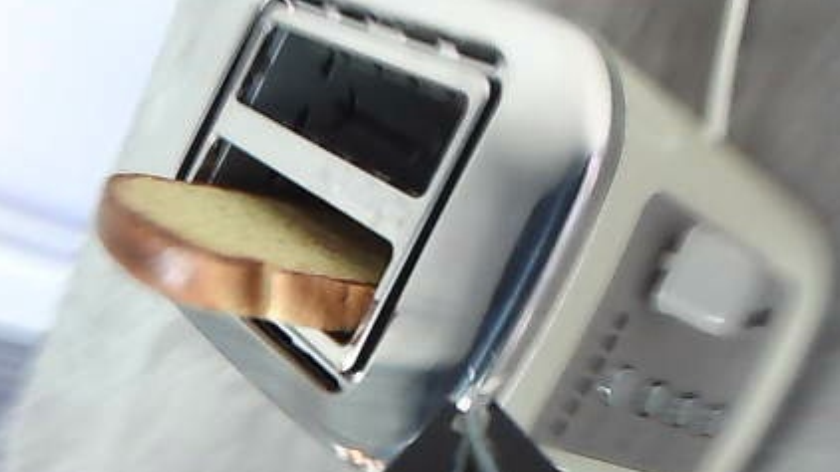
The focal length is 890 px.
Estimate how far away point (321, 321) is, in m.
0.278
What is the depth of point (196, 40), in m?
0.814
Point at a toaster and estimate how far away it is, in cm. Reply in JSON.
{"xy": [600, 275], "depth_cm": 25.5}
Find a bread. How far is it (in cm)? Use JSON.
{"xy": [245, 255], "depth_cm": 27.5}
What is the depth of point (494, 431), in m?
0.118
